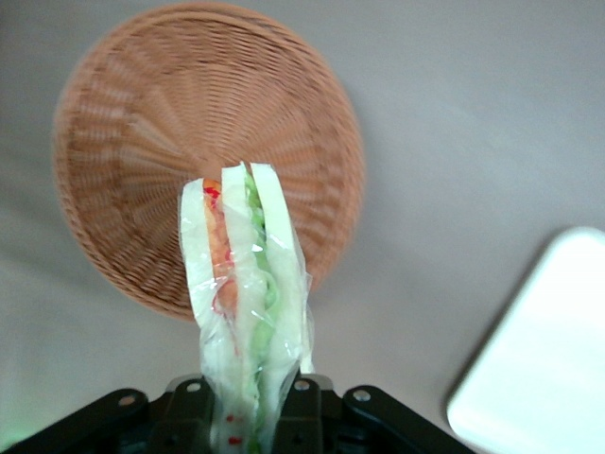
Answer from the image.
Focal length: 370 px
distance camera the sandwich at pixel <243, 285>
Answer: roughly 12.8 cm
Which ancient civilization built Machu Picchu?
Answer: The Inca built Machu Picchu in the 15th century.
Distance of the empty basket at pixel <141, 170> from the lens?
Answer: roughly 38.7 cm
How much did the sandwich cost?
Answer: I can't tell its price from the photo.
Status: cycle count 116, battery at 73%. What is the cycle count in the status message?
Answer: 116 cycles
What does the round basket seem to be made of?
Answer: It seems to be made of woven wicker or a similar wicker-like material.
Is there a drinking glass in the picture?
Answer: No, there is no drinking glass in view.
